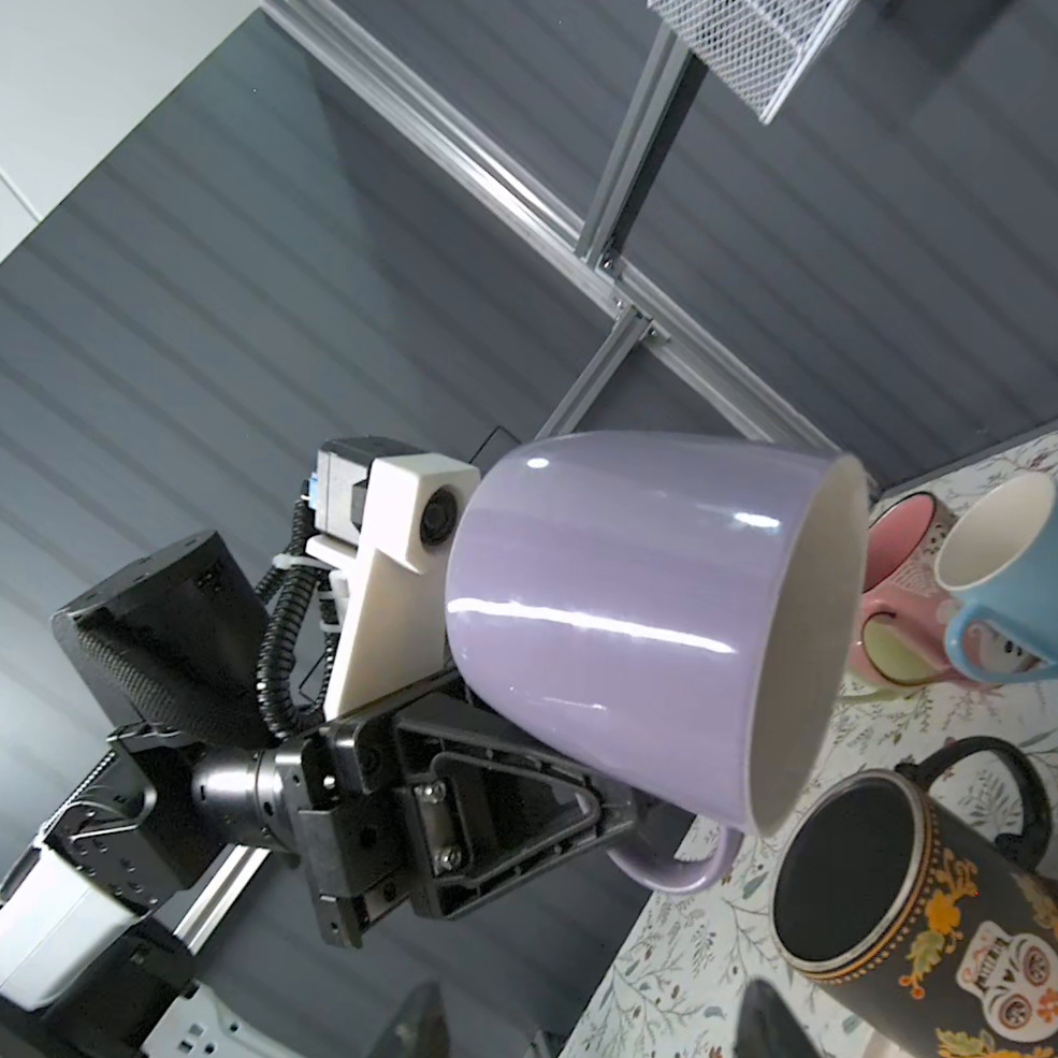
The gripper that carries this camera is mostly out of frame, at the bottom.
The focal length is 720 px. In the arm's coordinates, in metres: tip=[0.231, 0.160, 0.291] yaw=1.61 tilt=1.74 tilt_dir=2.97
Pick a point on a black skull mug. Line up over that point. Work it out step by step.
Black skull mug: at (964, 956)
Spot straight below the gripper: below the picture
Gap right in the picture ≈ 0.003 m
Gap up in the picture ≈ 0.189 m
Picture right, in the arm's axes = (cos(yaw), sin(yaw)) = (cos(1.61), sin(1.61)) = (-0.039, 0.999)
Picture up, in the arm's axes = (-sin(yaw), cos(yaw)) = (-0.999, -0.039)
Move = gap right × picture right + gap up × picture up = 0.003 × (-0.039, 0.999) + 0.189 × (-0.999, -0.039) = (-0.189, -0.004) m
Goal = tip + move = (0.231, 0.160) + (-0.189, -0.004) = (0.042, 0.156) m
Distance to move = √((-0.189)² + (-0.004)²) = 0.189 m
Lined up already (within 0.02 m)? 0.189 ≥ 0.02, so no
